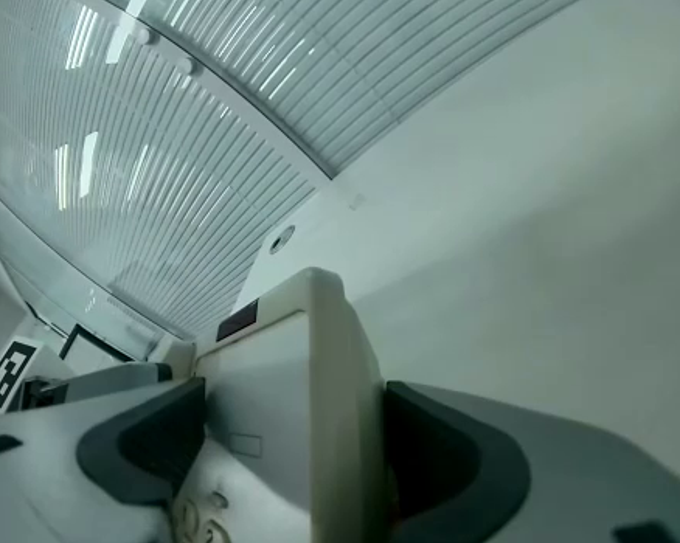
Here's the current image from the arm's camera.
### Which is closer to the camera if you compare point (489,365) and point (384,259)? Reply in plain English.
Of the two, point (489,365) and point (384,259), the one nearest the camera is point (489,365).

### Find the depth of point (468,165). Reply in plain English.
The distance between the lens and point (468,165) is 18.3 centimeters.

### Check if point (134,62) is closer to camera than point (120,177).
yes

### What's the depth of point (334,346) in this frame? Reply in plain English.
In this image, the depth of point (334,346) is roughly 6.5 centimeters.

